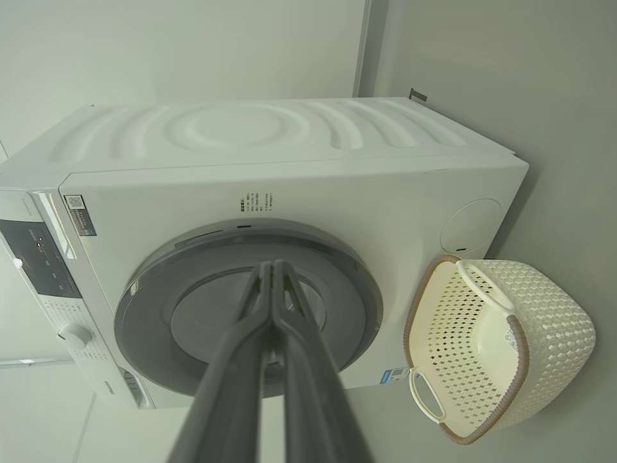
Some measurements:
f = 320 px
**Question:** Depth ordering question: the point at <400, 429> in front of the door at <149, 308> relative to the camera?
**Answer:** nope

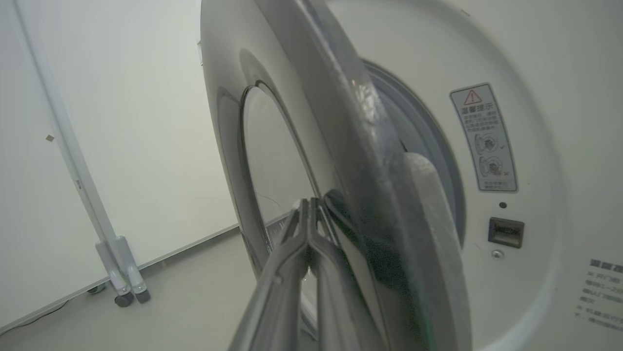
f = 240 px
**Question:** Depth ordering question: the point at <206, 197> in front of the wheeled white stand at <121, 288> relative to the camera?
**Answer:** nope

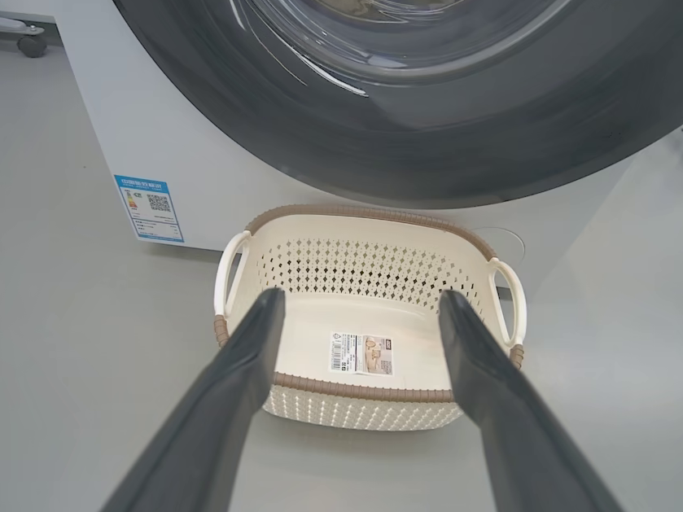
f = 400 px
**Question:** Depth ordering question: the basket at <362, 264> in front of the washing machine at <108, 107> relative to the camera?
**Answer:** nope

